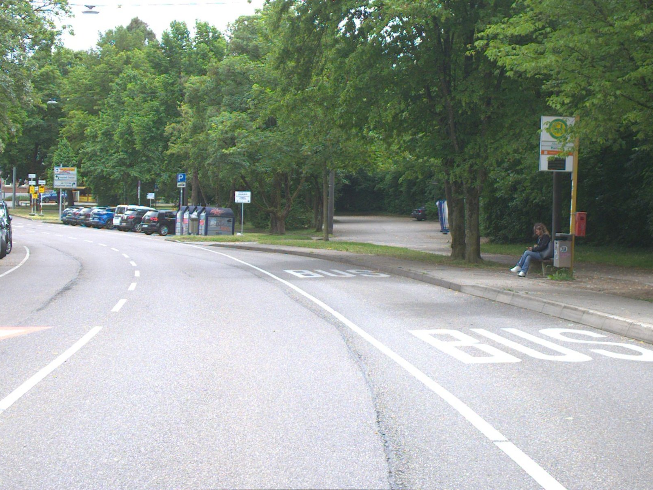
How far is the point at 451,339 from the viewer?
16454 mm

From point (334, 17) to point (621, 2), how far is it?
53.6 feet

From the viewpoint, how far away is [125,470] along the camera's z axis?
27.2 feet

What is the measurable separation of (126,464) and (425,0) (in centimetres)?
2573

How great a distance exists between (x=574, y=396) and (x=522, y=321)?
7351 mm

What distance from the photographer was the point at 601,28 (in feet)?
74.8

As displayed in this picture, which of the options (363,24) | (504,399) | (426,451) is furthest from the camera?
(363,24)

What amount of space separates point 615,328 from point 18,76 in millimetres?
24819

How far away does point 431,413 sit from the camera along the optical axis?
10.7 m

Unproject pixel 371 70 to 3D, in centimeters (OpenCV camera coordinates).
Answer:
(124, -477, 3847)

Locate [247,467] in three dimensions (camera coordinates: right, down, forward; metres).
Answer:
(-0.47, 1.33, 8.42)

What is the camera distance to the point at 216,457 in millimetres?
8693

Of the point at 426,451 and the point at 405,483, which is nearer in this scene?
the point at 405,483

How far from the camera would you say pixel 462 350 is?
15.4m

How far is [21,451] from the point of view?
8.94 m

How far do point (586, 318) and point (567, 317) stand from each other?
0.68m

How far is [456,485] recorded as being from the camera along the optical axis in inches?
313

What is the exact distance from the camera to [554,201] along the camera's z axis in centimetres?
5562

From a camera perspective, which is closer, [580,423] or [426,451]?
[426,451]

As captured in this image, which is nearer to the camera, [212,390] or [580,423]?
[580,423]

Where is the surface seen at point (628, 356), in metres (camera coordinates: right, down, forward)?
(3.16, 1.16, 14.68)

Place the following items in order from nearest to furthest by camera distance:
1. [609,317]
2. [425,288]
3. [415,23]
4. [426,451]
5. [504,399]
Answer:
[426,451] → [504,399] → [609,317] → [425,288] → [415,23]

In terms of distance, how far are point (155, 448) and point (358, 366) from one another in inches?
190
